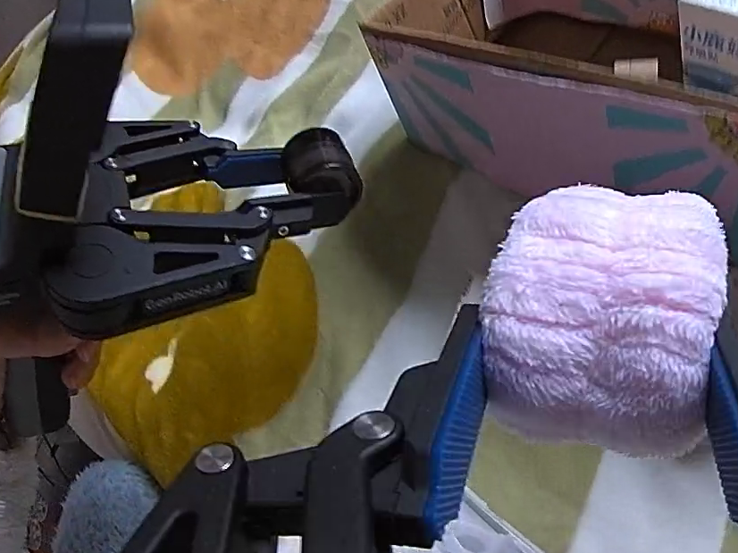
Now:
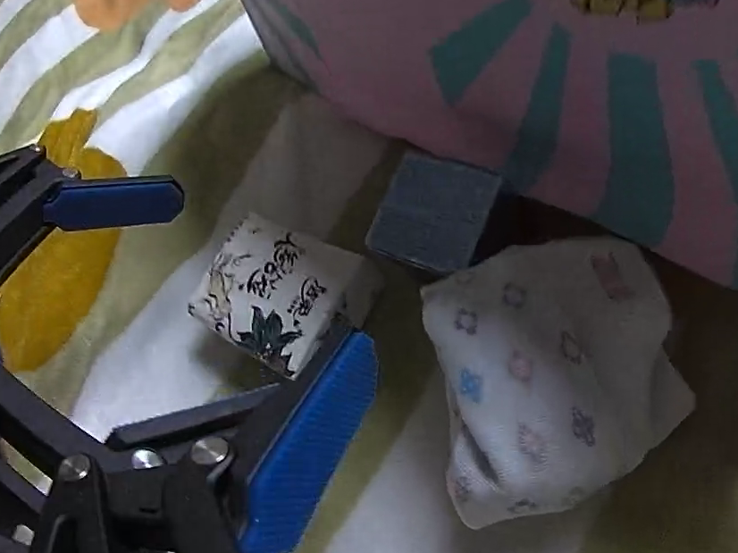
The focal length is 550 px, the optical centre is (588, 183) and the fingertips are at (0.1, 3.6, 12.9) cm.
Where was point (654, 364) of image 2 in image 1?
out of view
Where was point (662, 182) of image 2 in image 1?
out of view
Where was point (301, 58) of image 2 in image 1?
[462, 146]
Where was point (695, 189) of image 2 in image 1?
out of view
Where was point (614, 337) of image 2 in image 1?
out of view
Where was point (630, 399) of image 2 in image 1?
out of view
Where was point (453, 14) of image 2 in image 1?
[640, 150]
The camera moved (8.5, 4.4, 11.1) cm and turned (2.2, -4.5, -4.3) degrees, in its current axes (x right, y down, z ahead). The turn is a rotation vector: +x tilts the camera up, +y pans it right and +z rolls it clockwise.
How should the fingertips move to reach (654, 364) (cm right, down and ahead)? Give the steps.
In image 1: out of view, so can't triangulate
Estimated depth ≈ 13.0 cm
Right of the camera ≈ 1.6 cm
Down from the camera ≈ 4.5 cm
From the fingertips = (right, down, depth) - fingertips = (1.6, 4.5, 13.0) - (0.1, 3.6, 12.9) = (1.5, 0.9, 0.1) cm
Between the fingers? yes
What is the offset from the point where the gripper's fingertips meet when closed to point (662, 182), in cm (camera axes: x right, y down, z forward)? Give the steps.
In image 1: out of view, so can't triangulate
Estimated depth ≈ 14.5 cm
Right of the camera = (x - centre x) · depth / focal length = (662 - 588) · 14.5 / 550 = 2.0 cm
Down from the camera = (y - centre y) · depth / focal length = (182 - 183) · 14.5 / 550 = 0.0 cm
From the fingertips = (right, down, depth) - fingertips = (2.0, 0.0, 14.5) - (0.1, 3.6, 12.9) = (1.9, -3.6, 1.6) cm
Between the fingers? no
